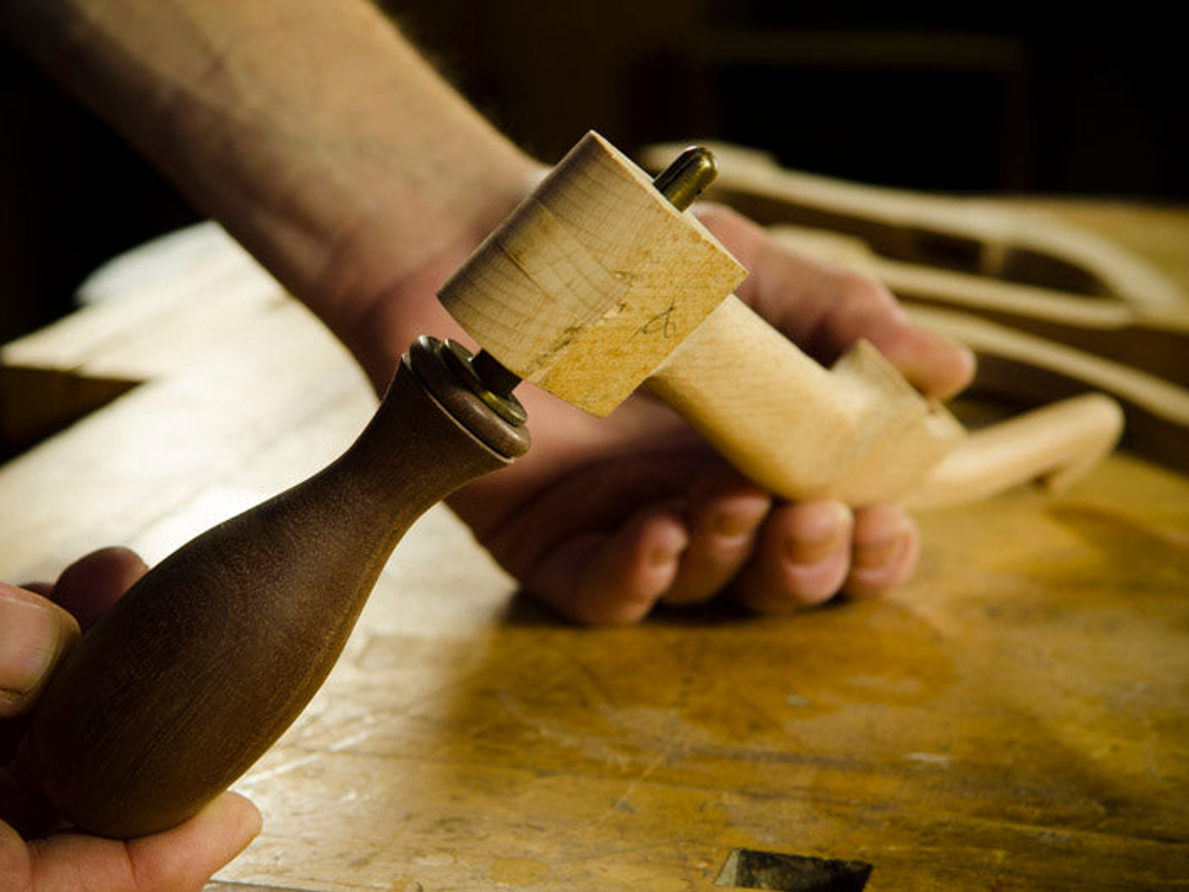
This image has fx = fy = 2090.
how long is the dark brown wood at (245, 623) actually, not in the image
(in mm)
Approximately 110 mm.
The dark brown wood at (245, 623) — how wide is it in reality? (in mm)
Maybe 36 mm.
